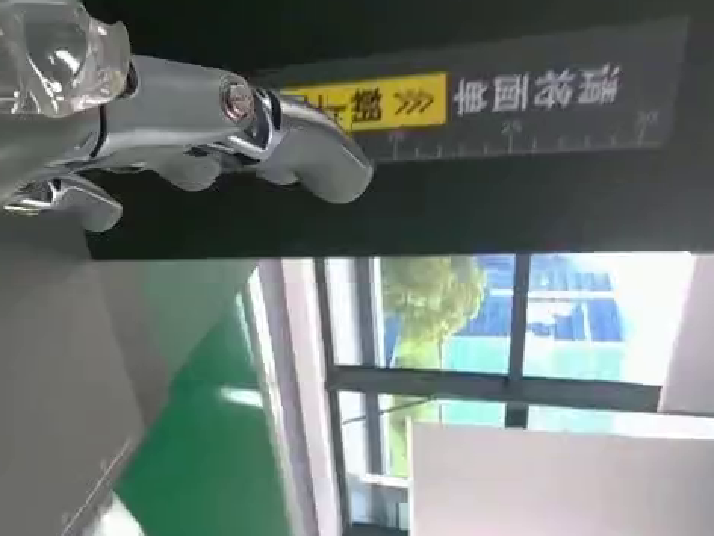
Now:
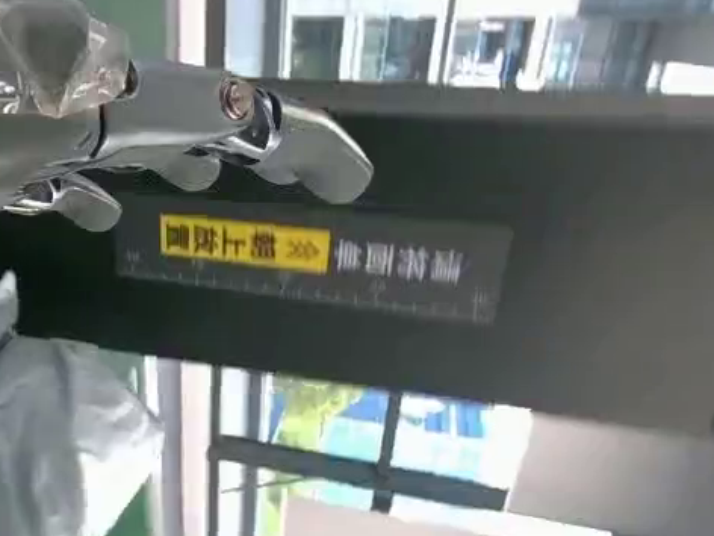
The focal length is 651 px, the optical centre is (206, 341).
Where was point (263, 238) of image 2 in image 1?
[366, 98]
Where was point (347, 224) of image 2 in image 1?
[463, 61]
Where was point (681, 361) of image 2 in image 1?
out of view
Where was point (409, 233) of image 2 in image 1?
[545, 54]
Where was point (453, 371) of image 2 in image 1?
[616, 216]
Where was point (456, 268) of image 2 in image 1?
[612, 87]
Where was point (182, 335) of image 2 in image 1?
[287, 229]
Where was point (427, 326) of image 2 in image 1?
[578, 165]
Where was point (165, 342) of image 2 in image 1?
[270, 241]
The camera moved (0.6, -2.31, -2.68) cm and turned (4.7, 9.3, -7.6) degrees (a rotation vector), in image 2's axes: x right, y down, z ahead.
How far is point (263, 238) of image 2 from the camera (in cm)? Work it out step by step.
Same point in image 1: (366, 98)
Lens distortion: small
With the camera's turn undone = (366, 98) rotated by (-4.7, -9.3, 7.6) degrees = (280, 178)
Disparity in y = 178 - 238 = -60 px
Pixels from centre = 178 - 341 = -163 px
Depth = (focal length · move down - pixels from centre · move ahead) / disparity = (651 · (-2.31) - (-163) · (-2.68)) / (-60) = (-1503.81 - 436.84) / (-60) = -1940.65 / (-60) = 32.3 cm
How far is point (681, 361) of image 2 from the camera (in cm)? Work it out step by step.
Same point in image 1: out of view, so can't triangulate
Estimated depth ≈ 27.3 cm
